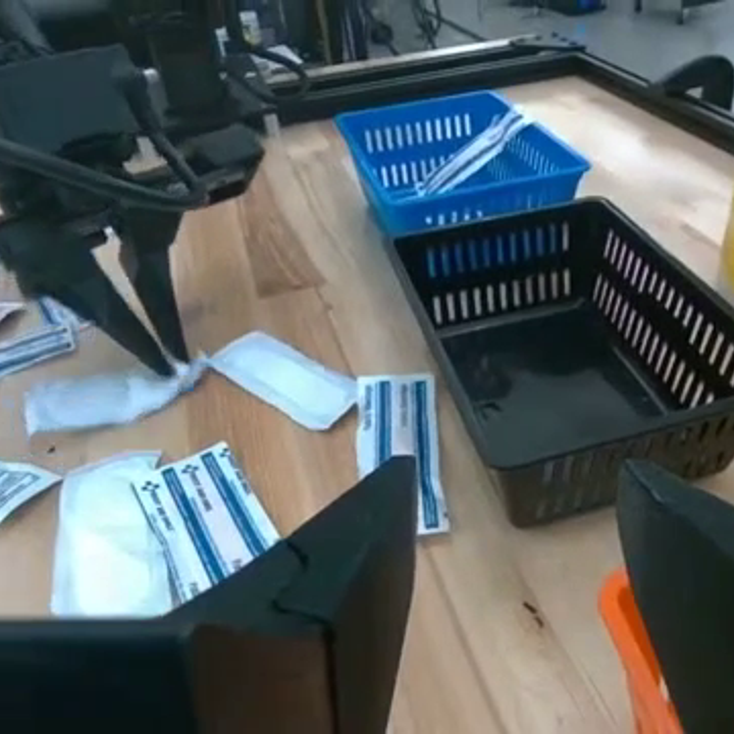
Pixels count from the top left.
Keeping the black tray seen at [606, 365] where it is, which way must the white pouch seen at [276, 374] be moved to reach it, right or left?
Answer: Right
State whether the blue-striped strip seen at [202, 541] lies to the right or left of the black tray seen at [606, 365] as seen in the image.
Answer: Left
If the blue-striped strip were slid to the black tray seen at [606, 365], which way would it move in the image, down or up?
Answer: Up
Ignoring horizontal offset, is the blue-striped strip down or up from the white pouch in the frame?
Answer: Down
